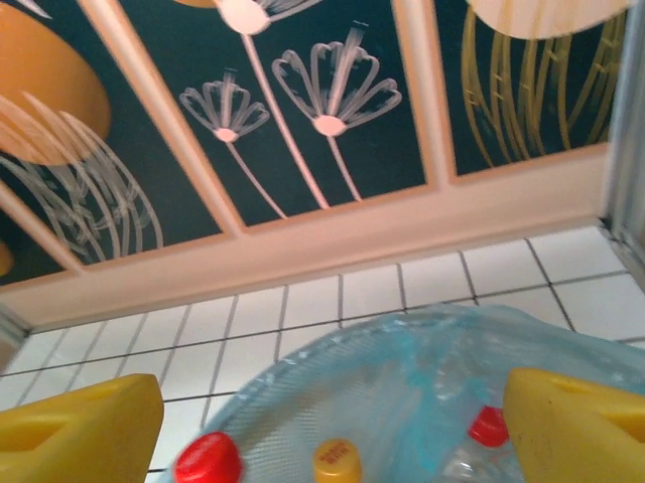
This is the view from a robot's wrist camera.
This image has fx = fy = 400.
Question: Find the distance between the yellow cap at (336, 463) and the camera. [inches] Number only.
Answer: 9.6

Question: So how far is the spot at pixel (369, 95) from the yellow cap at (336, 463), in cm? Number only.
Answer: 43.8

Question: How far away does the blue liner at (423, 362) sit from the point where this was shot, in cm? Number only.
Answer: 22.4

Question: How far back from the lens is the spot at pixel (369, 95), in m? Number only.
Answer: 0.523

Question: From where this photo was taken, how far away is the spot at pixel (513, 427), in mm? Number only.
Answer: 89

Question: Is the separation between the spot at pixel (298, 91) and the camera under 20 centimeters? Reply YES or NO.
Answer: NO

